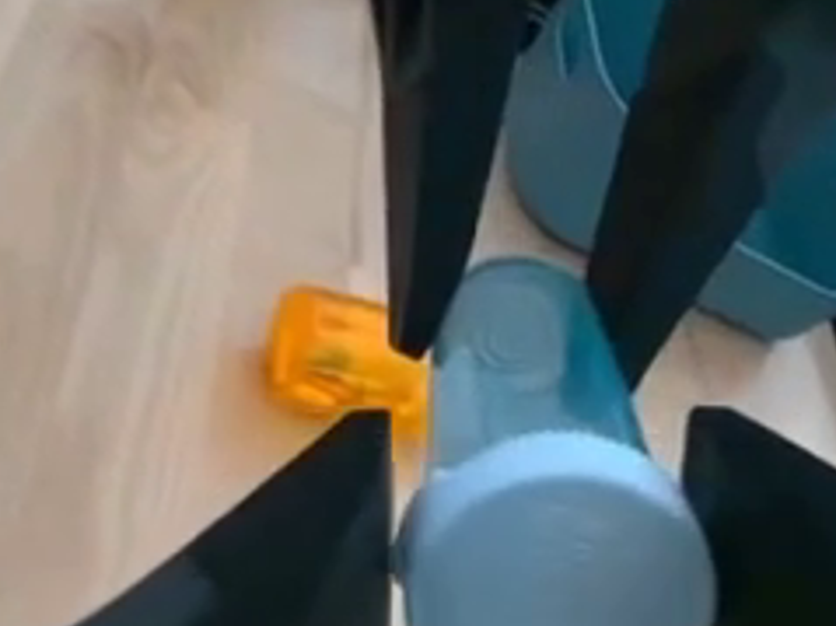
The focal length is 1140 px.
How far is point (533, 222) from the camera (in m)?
0.52
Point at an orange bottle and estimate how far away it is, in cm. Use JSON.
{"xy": [337, 372], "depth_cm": 36.5}
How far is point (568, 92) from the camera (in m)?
0.49
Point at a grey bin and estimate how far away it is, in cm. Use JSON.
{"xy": [827, 250], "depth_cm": 58.6}
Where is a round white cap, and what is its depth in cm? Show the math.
Location: (554, 568)
Opposite edges: (408, 605), (708, 555)
Size in the image = sqrt((708 - 408)^2 + (605 - 555)^2) = 304 px
Real size: about 2.5 cm
Depth = focal length * real size / size in the image = 1140 * 2.5 / 304 = 9.4 cm
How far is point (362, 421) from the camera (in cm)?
10.4
